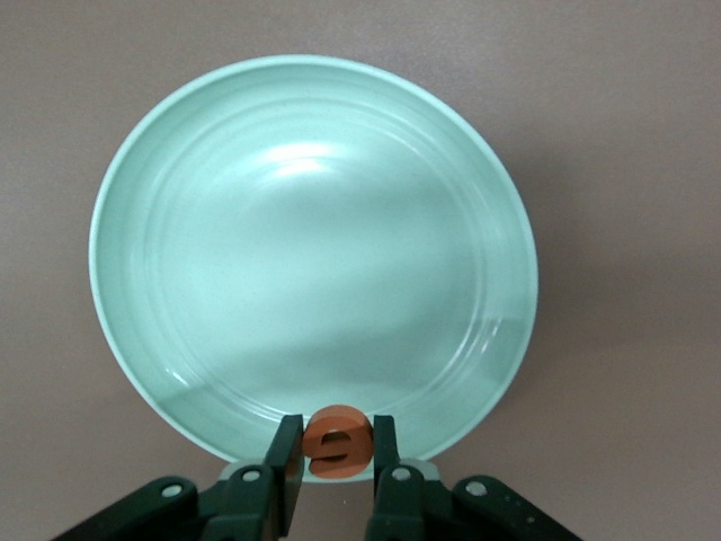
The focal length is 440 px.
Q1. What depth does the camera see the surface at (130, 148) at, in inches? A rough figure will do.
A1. About 7 inches

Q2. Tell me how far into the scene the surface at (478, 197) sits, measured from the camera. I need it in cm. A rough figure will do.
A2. About 18 centimeters

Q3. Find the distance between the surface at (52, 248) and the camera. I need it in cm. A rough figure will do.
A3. About 22 centimeters

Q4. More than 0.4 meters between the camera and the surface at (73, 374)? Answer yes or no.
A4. No

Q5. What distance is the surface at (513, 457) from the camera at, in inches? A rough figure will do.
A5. About 9 inches

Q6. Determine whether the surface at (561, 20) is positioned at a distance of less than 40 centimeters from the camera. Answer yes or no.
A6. Yes

